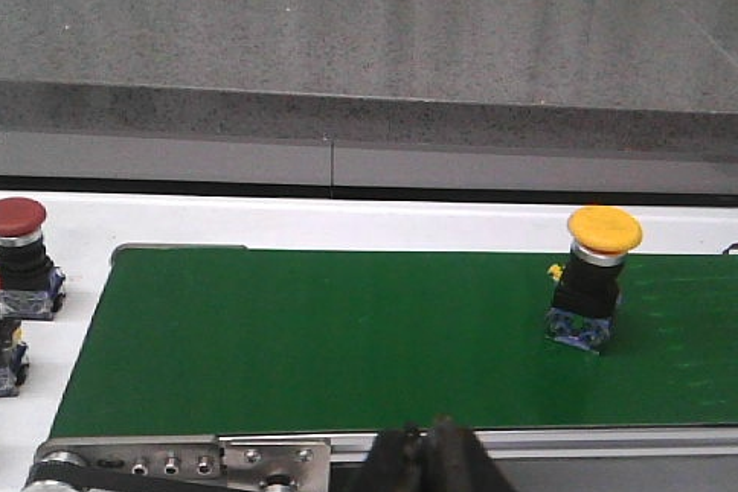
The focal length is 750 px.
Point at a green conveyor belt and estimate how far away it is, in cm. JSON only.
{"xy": [214, 340], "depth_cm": 40.3}
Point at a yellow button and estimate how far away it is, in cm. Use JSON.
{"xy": [603, 229], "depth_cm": 39.8}
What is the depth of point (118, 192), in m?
0.629
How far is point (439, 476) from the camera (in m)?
0.095
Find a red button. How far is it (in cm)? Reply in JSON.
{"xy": [11, 217], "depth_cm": 46.3}
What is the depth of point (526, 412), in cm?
38.2
